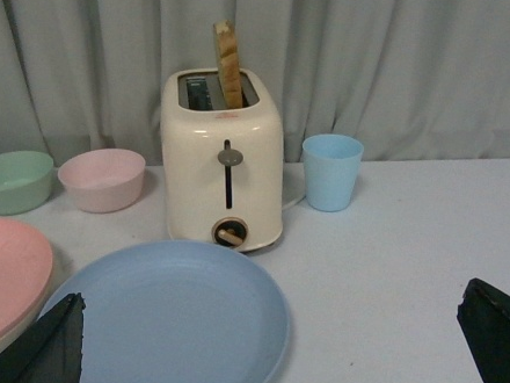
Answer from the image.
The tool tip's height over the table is 0.262 m.
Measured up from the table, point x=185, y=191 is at 0.087 m.
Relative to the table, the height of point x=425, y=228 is 0.000 m.
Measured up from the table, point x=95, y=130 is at 0.072 m.
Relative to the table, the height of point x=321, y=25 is 0.209 m.
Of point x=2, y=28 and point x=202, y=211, point x=2, y=28 is higher.
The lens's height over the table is 0.333 m.
